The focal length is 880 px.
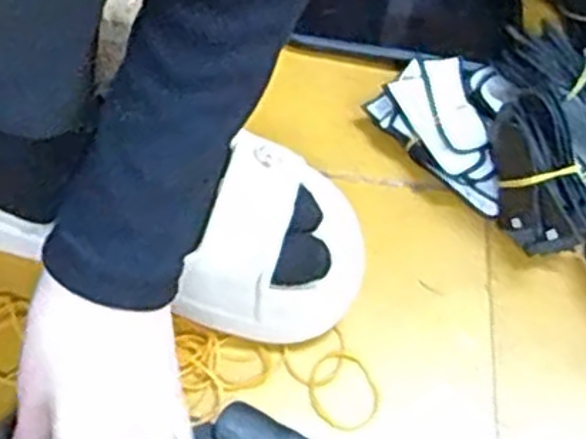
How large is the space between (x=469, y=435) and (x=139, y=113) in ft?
0.866

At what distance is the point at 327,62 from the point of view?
0.588 m

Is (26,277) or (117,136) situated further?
(26,277)

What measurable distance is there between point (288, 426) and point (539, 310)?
0.164 m

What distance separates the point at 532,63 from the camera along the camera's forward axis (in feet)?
1.895

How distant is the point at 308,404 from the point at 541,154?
0.629 feet

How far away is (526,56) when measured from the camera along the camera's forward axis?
581 millimetres

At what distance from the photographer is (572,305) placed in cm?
52.5

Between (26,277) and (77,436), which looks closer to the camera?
(77,436)

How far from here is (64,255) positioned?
1.135ft

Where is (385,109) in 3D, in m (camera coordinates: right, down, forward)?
(0.057, -0.068, 0.562)

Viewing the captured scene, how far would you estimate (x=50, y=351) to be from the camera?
1.154ft

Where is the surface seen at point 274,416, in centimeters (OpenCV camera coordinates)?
(-1.1, 10.7, 47.3)

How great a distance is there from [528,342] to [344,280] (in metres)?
0.113

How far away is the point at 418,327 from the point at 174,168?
21.9 cm

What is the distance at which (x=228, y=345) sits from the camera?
1.601 feet

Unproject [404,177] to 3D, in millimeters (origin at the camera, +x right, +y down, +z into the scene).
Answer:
(68, -26, 562)

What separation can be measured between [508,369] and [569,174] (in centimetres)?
11.5

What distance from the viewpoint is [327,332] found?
500 millimetres

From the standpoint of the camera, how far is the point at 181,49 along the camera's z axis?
32.5 cm
